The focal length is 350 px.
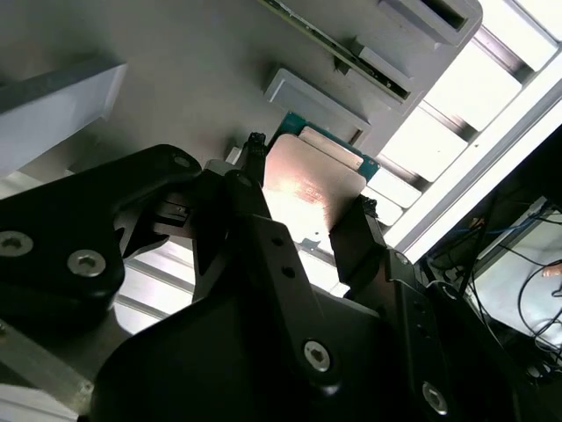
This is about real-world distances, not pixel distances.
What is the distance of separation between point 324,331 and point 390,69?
135 millimetres

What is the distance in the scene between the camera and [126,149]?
202 millimetres

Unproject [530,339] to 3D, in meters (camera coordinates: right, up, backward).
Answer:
(1.081, -0.560, -1.480)

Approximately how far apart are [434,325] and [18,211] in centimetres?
9.6

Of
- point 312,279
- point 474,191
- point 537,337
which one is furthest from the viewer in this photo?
point 537,337

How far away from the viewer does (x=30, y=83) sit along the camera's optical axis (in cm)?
12.2

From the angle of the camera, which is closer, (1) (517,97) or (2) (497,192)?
(1) (517,97)

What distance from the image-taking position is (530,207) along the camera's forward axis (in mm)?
938

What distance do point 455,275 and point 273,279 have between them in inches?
56.00

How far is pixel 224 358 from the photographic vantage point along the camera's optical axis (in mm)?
63

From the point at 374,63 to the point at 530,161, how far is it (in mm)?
1066

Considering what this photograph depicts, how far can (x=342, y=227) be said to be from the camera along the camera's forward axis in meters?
0.150

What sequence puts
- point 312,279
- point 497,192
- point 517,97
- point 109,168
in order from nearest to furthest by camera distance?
point 109,168, point 517,97, point 312,279, point 497,192

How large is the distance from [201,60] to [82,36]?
0.059 m

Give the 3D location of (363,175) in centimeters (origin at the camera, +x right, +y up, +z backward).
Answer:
(3.4, 1.4, -14.2)

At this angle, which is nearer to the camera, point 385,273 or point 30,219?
point 30,219

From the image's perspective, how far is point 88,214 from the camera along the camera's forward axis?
2.89 inches

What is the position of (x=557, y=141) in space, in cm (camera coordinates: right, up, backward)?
(75.7, 18.6, -93.8)

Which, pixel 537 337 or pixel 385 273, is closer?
pixel 385 273

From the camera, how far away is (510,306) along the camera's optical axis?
1287mm

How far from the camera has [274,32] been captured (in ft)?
0.558

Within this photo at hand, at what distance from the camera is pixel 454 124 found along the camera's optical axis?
203 millimetres

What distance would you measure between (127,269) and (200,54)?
165 mm
